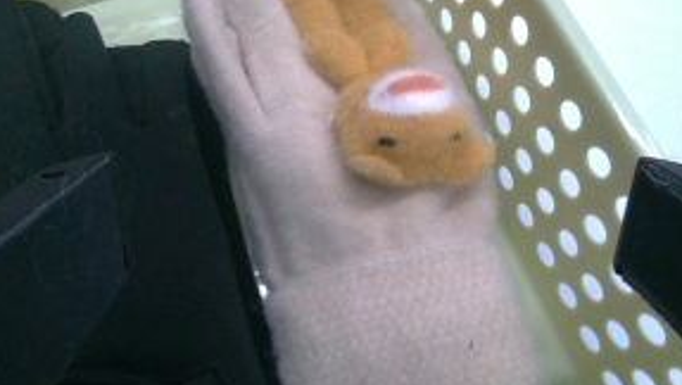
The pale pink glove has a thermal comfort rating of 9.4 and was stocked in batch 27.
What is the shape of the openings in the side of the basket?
Round to oval
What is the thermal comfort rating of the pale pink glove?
9.4
What's the depth to the pink fleece glove at pixel (x=360, y=260)? Roughly is fine.
about 6 inches
is the black glove at pixel (x=174, y=250) closer than 8 inches to the camera
Write 1 for yes and 0 for no.
1
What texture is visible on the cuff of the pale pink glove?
A knitted texture
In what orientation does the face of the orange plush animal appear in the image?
The face of the plush animal appears upside down.
What's the distance to the small orange plush animal at pixel (x=395, y=105) from the camera position? Roughly is fine.
about 6 inches
